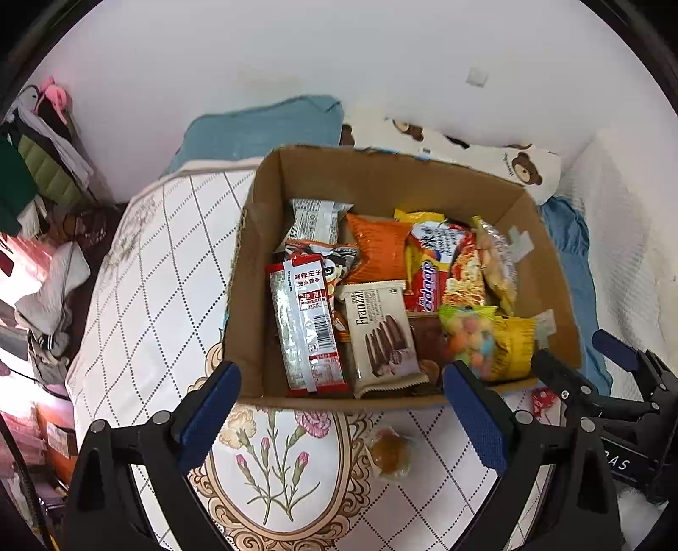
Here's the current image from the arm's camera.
Query: What's the distance to pixel column 181, row 307 from the camera position? In centimeters, please. Return JSON.
Result: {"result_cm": 26.8}
Query: depth of pixel column 211, row 97
In centimeters, please. Return JSON.
Result: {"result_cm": 79.4}
Query: does pixel column 293, row 507 sit closer to the lens than pixel column 278, row 139 does
Return JSON.
Result: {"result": true}
Query: how far away is pixel column 490, row 319 from pixel column 181, row 307
In centimeters, please. Return JSON.
Result: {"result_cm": 34.5}
Query: Estimate the distance between the camera and pixel column 263, row 341. In centimeters, please. Return JSON.
Result: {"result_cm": 23.9}
